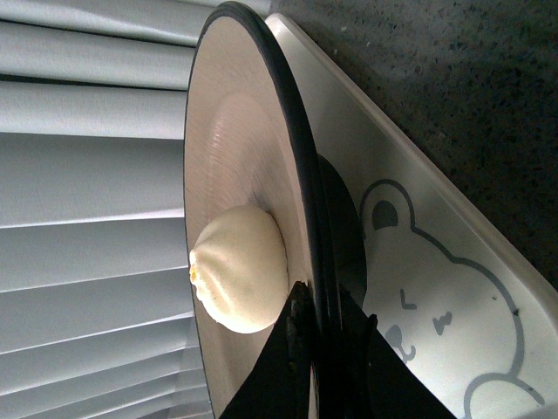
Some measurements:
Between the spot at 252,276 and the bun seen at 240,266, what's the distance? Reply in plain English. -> Straight-line distance, the spot at 252,276 to the bun seen at 240,266: 0.7 cm.
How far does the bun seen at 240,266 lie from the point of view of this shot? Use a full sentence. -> The distance between the lens and the bun seen at 240,266 is 14.7 cm.
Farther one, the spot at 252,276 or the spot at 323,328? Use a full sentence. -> Comparing the spot at 252,276 with the spot at 323,328, the object at greater depth is the spot at 252,276.
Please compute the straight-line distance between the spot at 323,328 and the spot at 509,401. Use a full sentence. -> A string stretched from the spot at 323,328 to the spot at 509,401 would measure 7.1 cm.
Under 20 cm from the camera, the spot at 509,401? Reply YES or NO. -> YES
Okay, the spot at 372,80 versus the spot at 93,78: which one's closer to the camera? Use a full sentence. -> Comparing the spot at 372,80 and the spot at 93,78, the smaller distance from the camera belongs to the spot at 372,80.
